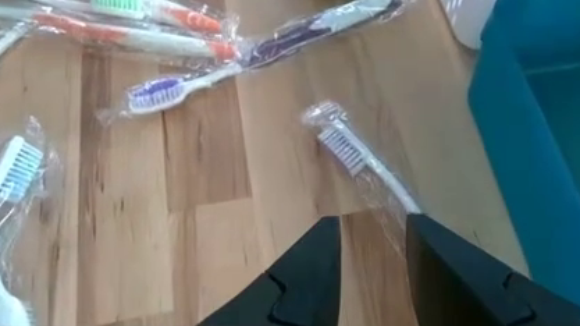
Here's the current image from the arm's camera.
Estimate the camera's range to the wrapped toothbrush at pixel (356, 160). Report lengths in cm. 23.9 centimeters
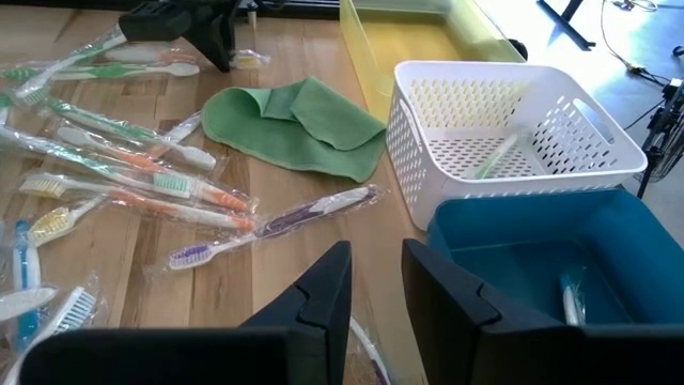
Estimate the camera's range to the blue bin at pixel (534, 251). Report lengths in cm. 31.1 centimeters
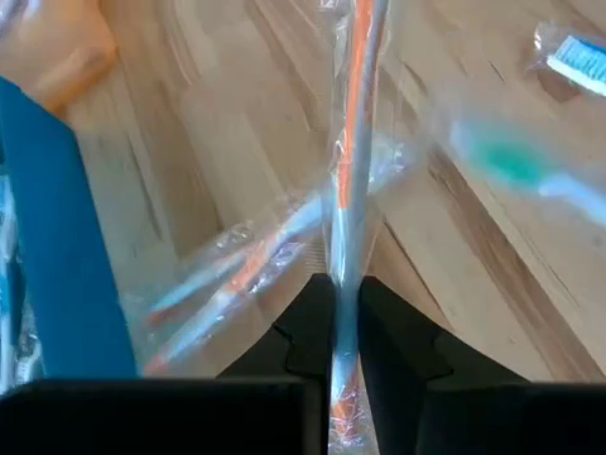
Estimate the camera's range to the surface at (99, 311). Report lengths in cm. 24.8 centimeters
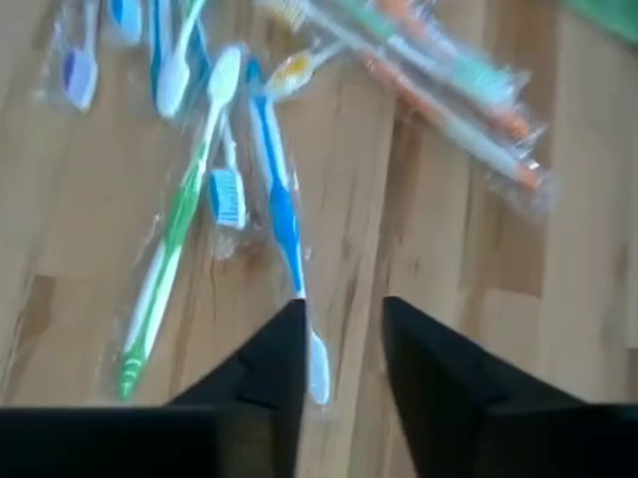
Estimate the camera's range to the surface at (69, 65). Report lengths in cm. 23.1 centimeters
